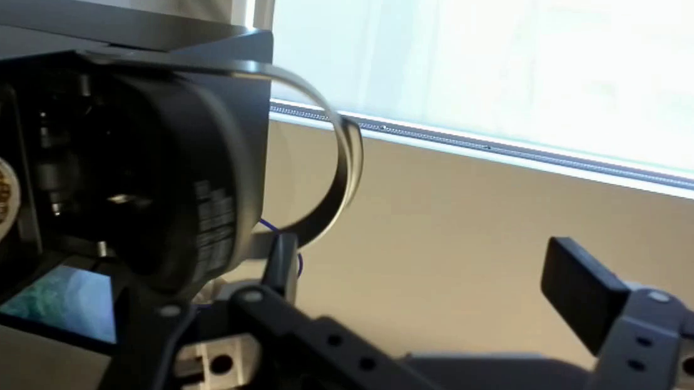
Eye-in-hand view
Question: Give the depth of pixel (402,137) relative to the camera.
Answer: about 825 millimeters

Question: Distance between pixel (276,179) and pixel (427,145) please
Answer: about 280 millimeters

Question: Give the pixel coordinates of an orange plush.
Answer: not visible

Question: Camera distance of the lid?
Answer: about 203 millimeters

